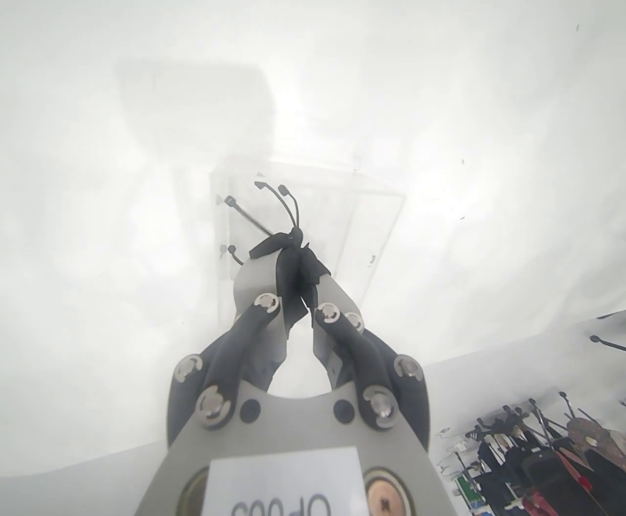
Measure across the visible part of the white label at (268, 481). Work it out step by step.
Physical size: about 3.3 cm
Edge pixels: (207, 481), (363, 481)
Size in the image = 363 - 207 = 156 px
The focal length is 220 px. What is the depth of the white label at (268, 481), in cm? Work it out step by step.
Depth = focal length * physical size / size in the image = 220 * 3.3 / 156 = 4.7 cm
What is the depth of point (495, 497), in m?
2.824
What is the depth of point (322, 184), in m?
0.142
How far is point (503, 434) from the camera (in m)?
2.628
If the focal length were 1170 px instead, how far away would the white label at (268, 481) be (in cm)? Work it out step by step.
Depth = focal length * physical size / size in the image = 1170 * 3.3 / 156 = 24.8 cm
